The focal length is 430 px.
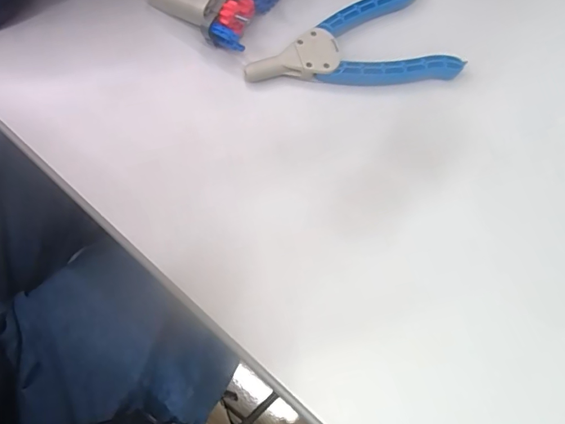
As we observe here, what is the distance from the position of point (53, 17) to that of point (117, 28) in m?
0.05

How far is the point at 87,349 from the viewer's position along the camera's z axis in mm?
362

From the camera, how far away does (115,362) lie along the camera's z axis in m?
0.36

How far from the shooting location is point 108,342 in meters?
0.37

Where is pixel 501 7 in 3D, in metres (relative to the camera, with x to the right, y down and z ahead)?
(0.148, -0.144, 0.319)

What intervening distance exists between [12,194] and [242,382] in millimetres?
581

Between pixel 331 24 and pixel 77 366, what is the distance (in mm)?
332

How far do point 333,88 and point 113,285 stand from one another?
0.875 ft

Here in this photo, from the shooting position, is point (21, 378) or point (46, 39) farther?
point (21, 378)

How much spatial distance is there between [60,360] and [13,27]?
26.9cm

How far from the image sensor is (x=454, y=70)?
11.17 inches

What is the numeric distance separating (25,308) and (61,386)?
0.08 meters

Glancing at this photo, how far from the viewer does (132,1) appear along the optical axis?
275mm

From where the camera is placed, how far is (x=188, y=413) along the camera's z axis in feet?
1.32

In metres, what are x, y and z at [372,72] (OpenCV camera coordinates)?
(0.053, -0.087, 0.273)

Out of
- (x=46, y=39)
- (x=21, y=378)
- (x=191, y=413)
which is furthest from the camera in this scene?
(x=191, y=413)

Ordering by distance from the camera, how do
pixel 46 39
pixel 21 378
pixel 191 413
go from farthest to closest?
pixel 191 413 → pixel 21 378 → pixel 46 39

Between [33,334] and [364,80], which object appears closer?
[364,80]

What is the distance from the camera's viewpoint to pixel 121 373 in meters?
0.36

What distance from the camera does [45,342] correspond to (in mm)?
360

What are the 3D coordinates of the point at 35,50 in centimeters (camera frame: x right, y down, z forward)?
(-16.9, -11.0, 26.0)

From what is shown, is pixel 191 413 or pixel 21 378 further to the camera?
pixel 191 413

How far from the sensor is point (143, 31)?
272 millimetres
